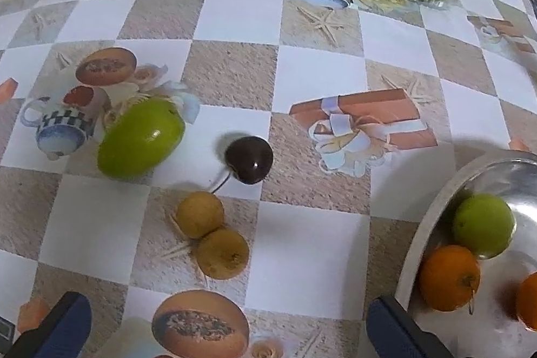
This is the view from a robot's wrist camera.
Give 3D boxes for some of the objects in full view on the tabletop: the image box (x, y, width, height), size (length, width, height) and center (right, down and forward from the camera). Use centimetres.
dark cherry: [224, 136, 50, 48]; [2.7, 2.3, 1.8]; [-1.1, -0.8, 19.0] cm

